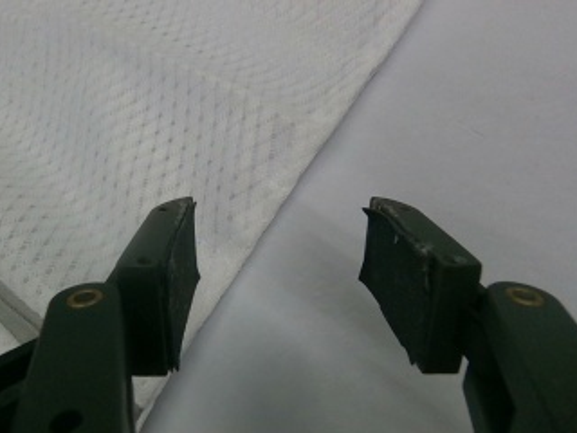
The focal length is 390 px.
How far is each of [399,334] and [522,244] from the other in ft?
0.222

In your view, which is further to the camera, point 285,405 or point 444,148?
point 444,148

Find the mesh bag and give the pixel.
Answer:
(103, 118)

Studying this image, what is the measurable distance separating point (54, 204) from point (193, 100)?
6.9 cm

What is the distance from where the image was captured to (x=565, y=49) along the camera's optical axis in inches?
5.97

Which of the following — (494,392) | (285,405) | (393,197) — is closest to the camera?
(494,392)

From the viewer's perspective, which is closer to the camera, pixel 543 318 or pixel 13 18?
pixel 543 318

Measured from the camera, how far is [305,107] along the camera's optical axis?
15.4 cm

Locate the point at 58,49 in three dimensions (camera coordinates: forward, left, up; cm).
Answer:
(17.7, 10.9, 7.9)

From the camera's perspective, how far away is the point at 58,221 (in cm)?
14.3

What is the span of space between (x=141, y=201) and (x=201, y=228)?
0.026 metres

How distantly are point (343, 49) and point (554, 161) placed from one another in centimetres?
8.7

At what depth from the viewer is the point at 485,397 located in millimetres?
64

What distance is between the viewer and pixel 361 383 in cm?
11.7

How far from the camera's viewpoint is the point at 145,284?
6.9cm

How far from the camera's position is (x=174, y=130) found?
155 millimetres

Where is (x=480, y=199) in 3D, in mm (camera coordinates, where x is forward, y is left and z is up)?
(134, -63, 6)

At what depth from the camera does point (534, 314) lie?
6.4cm
